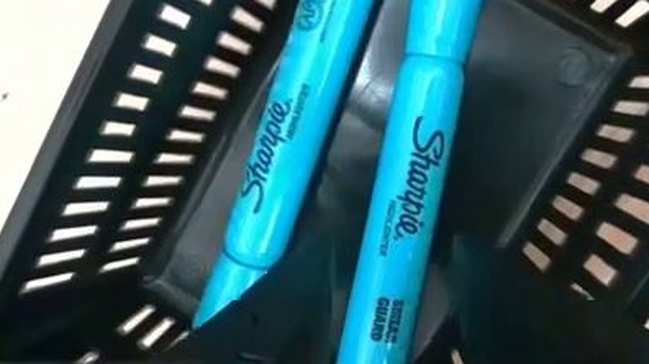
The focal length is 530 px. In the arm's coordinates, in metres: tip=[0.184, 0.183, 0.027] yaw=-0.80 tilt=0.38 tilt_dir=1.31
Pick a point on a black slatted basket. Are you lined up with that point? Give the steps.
Black slatted basket: pixel (643, 48)
Going straight down, the gripper lands at: (404, 249)
Error right in the image ≈ 0.057 m
Error up in the image ≈ 0.048 m
Image right, in the arm's axes = (cos(yaw), sin(yaw)) = (cos(-0.80), sin(-0.80)) = (0.697, -0.717)
Image up, in the arm's axes = (-sin(yaw), cos(yaw)) = (0.717, 0.697)
Move = error right × image right + error up × image up = 0.057 × (0.697, -0.717) + 0.048 × (0.717, 0.697) = (0.074, -0.007) m
Goal = tip + move = (0.184, 0.183) + (0.074, -0.007) = (0.258, 0.176) m
Length of the move = √(0.074² + (-0.007)²) = 0.074 m
Lined up (within 0.02 m)? 0.074 ≥ 0.02, so no
